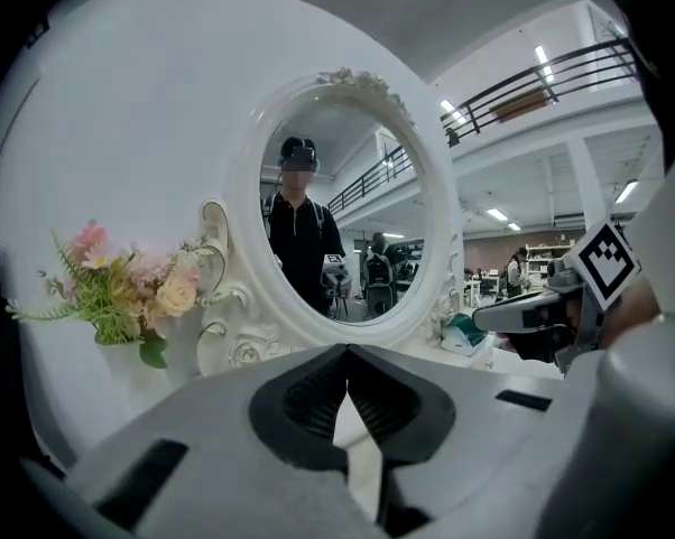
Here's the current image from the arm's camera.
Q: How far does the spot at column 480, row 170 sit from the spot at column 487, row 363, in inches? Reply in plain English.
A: Between the spot at column 487, row 363 and the spot at column 480, row 170, the distance is 118.8 inches.
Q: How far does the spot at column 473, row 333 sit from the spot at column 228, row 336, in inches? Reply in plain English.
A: Between the spot at column 228, row 336 and the spot at column 473, row 333, the distance is 20.9 inches.
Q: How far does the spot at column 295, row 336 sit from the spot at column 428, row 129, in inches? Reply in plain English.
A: Between the spot at column 428, row 129 and the spot at column 295, row 336, the distance is 30.4 inches.
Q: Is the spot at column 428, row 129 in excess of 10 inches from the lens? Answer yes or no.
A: Yes
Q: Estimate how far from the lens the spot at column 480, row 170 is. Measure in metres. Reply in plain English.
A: The distance from the camera to the spot at column 480, row 170 is 1.912 metres.
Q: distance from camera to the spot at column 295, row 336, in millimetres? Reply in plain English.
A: In this image, the depth of the spot at column 295, row 336 is roughly 263 millimetres.
